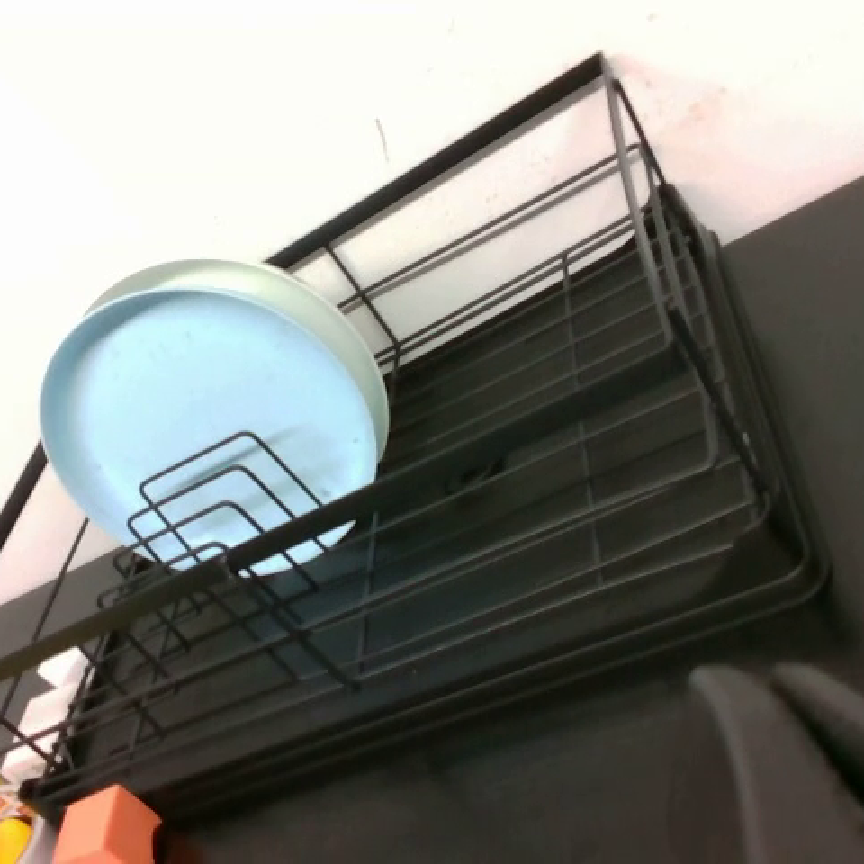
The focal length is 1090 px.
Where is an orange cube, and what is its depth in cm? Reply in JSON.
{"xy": [107, 827], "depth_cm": 54.2}
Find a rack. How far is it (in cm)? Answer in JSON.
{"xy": [620, 467], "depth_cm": 53.6}
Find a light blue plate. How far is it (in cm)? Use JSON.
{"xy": [162, 373], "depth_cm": 59.6}
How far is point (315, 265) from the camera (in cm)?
69.5
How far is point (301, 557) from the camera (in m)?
0.636
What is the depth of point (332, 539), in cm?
63.0
